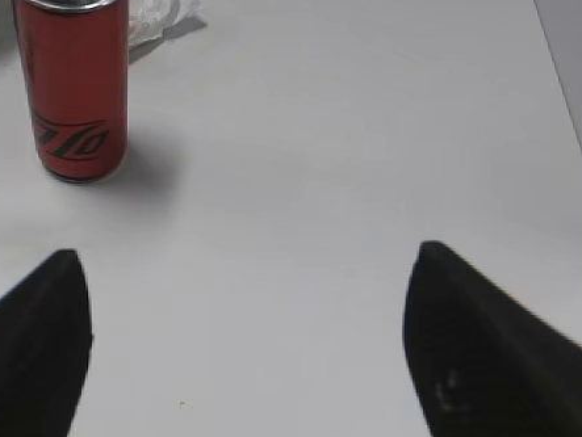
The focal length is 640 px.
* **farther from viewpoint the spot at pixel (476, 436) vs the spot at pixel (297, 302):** the spot at pixel (297, 302)
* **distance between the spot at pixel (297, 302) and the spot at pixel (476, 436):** 28.2 centimetres
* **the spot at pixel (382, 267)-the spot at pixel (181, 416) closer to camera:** the spot at pixel (181, 416)
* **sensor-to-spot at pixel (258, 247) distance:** 39.1 centimetres
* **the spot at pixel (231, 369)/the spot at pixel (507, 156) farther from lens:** the spot at pixel (507, 156)
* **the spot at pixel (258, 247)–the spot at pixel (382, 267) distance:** 7.8 centimetres
